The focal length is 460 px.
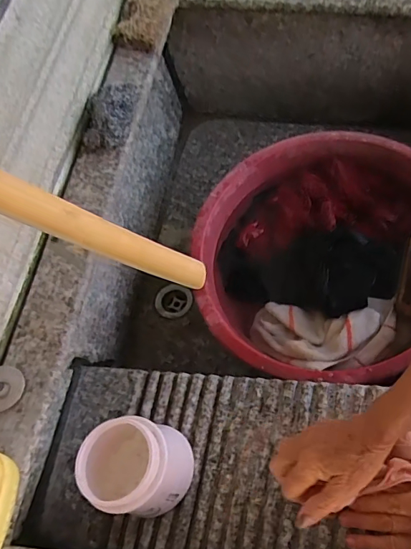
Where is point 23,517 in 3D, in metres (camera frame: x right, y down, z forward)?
(-0.199, 0.281, 0.542)

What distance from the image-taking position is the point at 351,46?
0.73 m

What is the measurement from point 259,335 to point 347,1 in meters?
0.47

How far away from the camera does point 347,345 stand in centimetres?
56.5

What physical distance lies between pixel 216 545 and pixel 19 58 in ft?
1.74

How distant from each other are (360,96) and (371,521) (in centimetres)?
67.7

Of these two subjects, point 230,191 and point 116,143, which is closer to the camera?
point 116,143

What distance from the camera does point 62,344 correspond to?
1.749 feet

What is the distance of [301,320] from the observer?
608mm

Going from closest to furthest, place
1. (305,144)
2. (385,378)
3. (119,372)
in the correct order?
(385,378) → (119,372) → (305,144)

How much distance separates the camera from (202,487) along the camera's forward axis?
1.609 ft

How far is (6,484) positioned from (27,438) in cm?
6.2

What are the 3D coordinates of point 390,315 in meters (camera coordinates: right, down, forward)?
(0.249, 0.057, 0.579)

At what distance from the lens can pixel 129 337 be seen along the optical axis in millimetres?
751

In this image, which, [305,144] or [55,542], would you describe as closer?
[55,542]

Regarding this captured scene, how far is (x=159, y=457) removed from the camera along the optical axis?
1.505ft

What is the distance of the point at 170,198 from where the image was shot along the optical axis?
86.9 cm

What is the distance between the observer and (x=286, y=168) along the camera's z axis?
710 mm

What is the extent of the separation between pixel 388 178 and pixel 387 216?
0.05m

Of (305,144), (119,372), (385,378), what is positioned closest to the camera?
(385,378)

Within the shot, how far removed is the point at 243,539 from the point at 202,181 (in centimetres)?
60.5

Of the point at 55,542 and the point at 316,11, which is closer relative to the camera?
the point at 55,542

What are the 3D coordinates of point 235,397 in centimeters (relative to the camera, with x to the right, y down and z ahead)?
(3.8, 14.8, 52.9)
